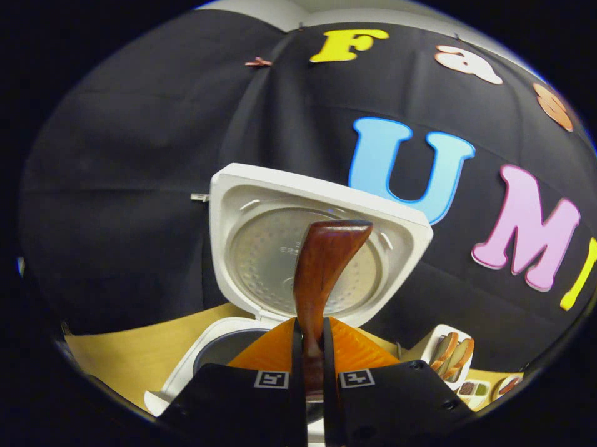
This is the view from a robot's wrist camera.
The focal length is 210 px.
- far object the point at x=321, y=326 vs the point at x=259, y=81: The point at x=259, y=81.
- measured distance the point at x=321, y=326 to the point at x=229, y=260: 17 centimetres.
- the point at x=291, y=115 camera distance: 53 centimetres.
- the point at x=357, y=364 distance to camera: 7 centimetres.
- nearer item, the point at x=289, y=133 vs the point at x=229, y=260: The point at x=229, y=260.
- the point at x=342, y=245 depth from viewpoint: 8 centimetres.
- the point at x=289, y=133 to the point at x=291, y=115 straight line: 7 centimetres.
